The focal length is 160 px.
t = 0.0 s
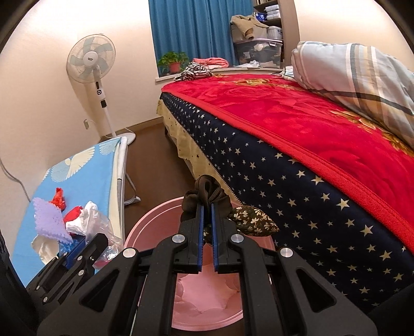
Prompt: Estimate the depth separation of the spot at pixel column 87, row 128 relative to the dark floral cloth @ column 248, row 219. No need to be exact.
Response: approx. 979 millimeters

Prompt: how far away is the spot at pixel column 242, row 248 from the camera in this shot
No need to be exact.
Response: approx. 69 millimeters

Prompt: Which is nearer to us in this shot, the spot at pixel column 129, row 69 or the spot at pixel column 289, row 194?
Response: the spot at pixel column 289, row 194

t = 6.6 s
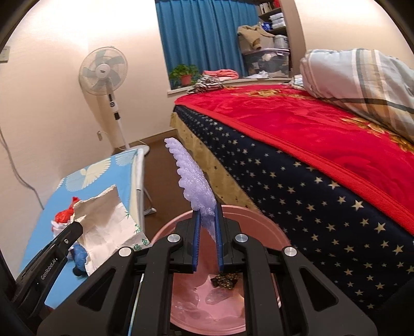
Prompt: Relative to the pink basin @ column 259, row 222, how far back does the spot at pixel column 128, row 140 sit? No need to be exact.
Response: approx. 1250 millimeters

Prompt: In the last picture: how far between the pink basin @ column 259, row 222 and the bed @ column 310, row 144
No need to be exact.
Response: approx. 175 millimeters

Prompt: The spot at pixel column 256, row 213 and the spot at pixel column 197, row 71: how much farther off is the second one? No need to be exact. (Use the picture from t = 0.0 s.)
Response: approx. 763 millimeters

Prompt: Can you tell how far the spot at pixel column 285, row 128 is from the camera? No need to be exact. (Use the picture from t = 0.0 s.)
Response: approx. 211 millimeters

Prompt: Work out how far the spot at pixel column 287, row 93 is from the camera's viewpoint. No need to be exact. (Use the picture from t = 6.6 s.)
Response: approx. 640 millimeters

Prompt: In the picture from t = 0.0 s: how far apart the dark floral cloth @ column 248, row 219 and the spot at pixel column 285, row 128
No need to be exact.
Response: approx. 161 millimeters

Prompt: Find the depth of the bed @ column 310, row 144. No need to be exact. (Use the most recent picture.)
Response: approx. 196 millimeters

